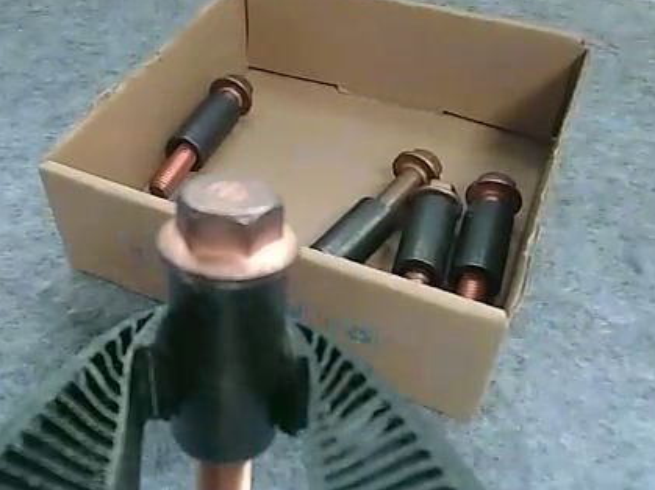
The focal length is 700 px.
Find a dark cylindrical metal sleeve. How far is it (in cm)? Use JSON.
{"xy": [211, 122], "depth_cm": 30.0}
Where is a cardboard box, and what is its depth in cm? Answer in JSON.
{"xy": [365, 77], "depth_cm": 33.1}
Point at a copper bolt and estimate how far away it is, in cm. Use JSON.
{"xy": [222, 482], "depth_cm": 11.9}
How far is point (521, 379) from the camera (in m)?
0.227
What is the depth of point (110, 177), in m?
0.270
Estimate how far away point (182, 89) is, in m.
0.303
